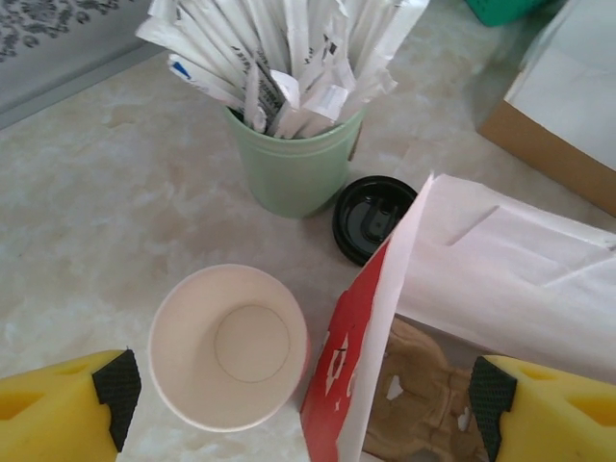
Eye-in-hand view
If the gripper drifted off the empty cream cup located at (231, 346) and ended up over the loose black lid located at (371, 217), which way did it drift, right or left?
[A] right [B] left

A

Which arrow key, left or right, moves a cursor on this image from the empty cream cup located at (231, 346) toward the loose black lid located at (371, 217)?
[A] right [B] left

A

